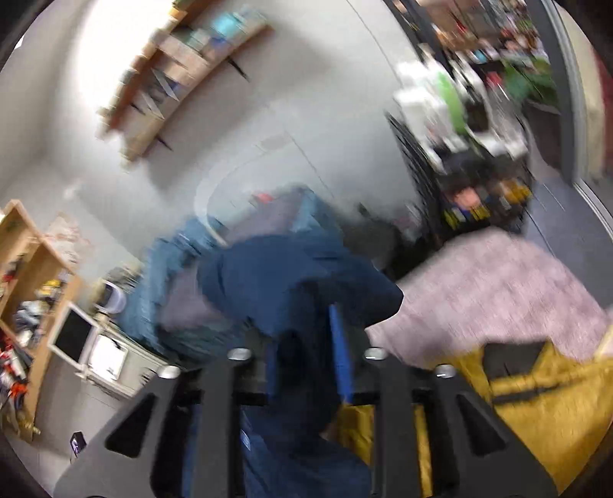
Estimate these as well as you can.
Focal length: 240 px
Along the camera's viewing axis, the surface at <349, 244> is 45 inches out.
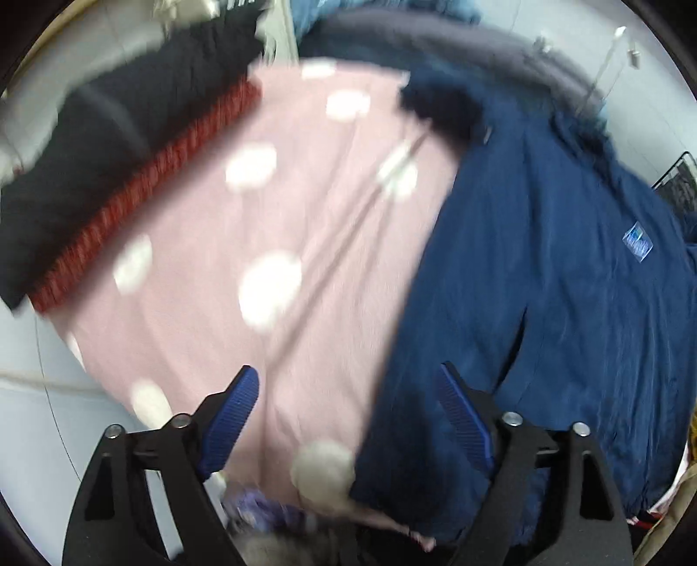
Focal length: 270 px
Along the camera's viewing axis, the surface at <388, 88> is 16 inches out.
